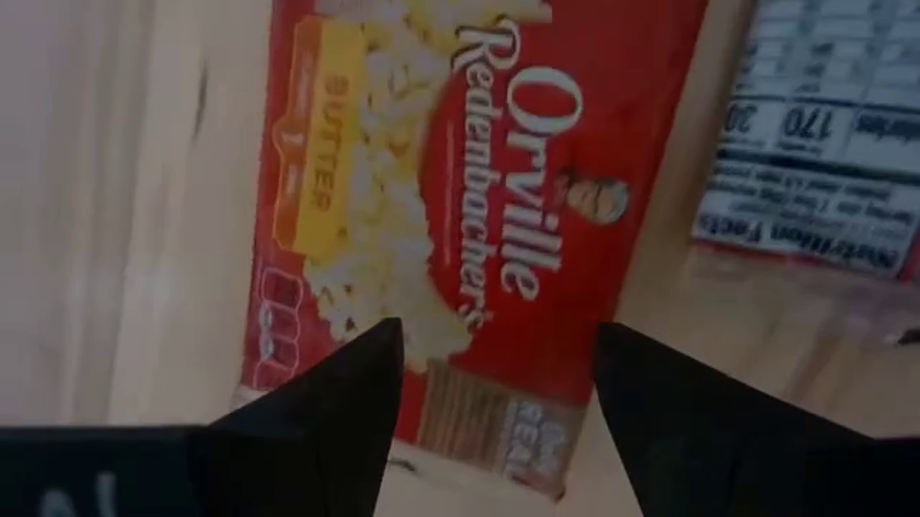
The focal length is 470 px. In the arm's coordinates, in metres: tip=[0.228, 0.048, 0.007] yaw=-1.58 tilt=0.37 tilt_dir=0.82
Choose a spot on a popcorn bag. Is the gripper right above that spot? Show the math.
Popcorn bag: pixel (467, 119)
Spot straight below the gripper: (508, 341)
Gap right in the image ≈ -0.008 m
Gap up in the image ≈ 0.052 m
Image right, in the arm's axes = (cos(yaw), sin(yaw)) = (cos(-1.58), sin(-1.58)) = (-0.009, -1.000)
Image up, in the arm's axes = (-sin(yaw), cos(yaw)) = (1.000, -0.009)
Move = gap right * image right + gap up * image up = -0.008 * (-0.009, -1.000) + 0.052 * (1.000, -0.009) = (0.052, 0.008) m
New position = tip + move = (0.228, 0.048) + (0.052, 0.008) = (0.280, 0.056) m
Length of the move = sqrt(0.052^2 + 0.008^2) = 0.053 m
Lined up (within 0.02 m)? 0.053 >= 0.02, so no
